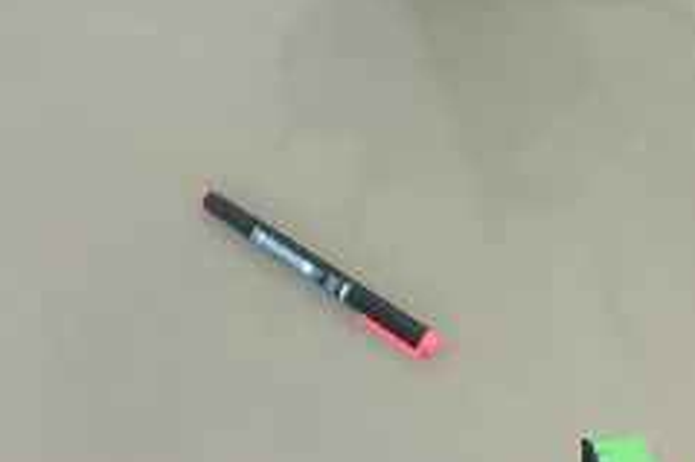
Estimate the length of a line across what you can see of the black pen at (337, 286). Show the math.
Physical size ≈ 13.4 cm
Endpoints: (203, 197), (433, 350)
Size in the image = √((433 − 203)² + (350 − 197)²) = 276 px
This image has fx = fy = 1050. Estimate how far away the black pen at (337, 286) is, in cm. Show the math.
Distance from the camera = focal length × physical size / size in the image = 1050 × 13.4 / 276 = 51.0 cm
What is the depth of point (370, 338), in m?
0.48
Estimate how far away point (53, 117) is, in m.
0.56
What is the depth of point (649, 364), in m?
0.46
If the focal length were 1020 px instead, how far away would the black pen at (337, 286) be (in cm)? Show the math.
Distance from the camera = focal length × physical size / size in the image = 1020 × 13.4 / 276 = 49.5 cm
